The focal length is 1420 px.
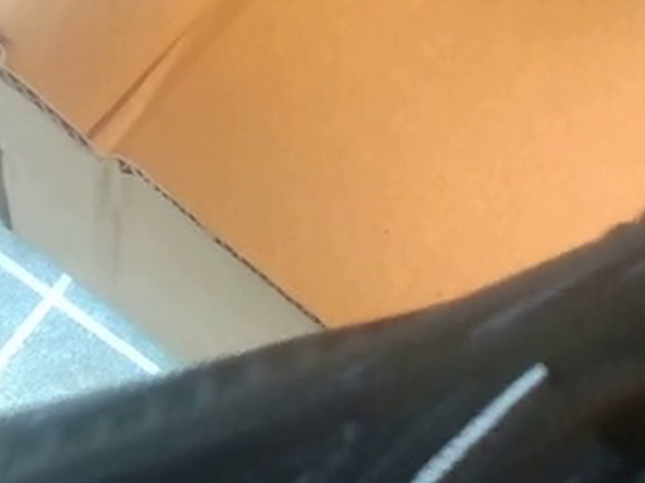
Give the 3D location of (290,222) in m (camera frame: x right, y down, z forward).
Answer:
(-0.009, -0.005, 0.421)

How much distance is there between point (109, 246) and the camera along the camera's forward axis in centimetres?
39.2

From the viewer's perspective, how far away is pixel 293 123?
43.1 cm

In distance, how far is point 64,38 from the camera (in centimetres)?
35.1

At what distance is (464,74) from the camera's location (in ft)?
1.457

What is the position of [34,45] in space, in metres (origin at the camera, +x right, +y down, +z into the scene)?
(-0.065, -0.044, 0.339)

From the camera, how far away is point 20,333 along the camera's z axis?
0.429 meters

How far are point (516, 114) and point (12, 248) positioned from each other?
158mm

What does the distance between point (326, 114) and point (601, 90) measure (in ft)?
0.287

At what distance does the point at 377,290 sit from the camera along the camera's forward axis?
41.8 centimetres

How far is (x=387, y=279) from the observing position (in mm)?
420

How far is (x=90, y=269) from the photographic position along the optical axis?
0.418 meters

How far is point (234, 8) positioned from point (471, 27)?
0.073 m

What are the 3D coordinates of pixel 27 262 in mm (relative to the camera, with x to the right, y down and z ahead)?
(-88, 7, 436)

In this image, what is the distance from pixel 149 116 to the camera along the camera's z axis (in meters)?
0.425

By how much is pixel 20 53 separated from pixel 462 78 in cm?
15.5
